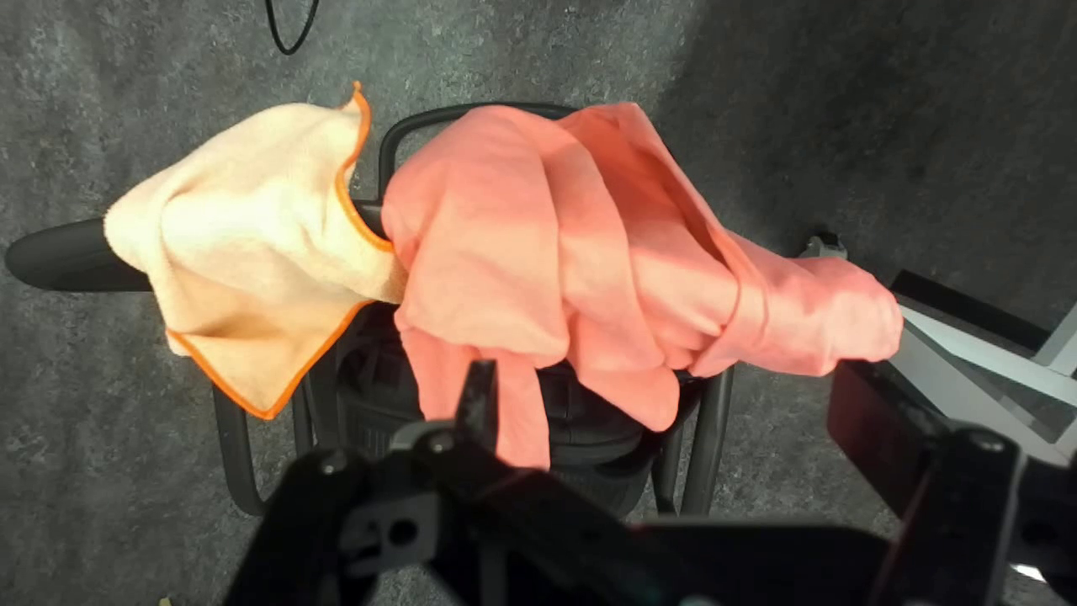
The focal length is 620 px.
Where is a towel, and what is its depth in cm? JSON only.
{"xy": [574, 259], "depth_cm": 30.3}
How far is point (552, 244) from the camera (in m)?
0.297
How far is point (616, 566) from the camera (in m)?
0.078
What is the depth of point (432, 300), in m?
0.308
